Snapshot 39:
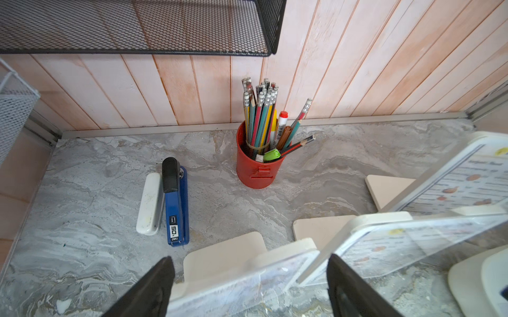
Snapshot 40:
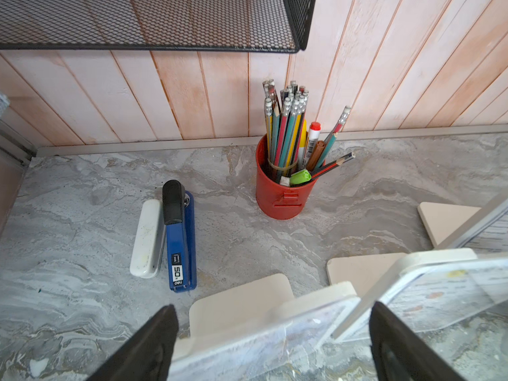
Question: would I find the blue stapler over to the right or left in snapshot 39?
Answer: left

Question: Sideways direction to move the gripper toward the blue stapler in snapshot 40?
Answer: left

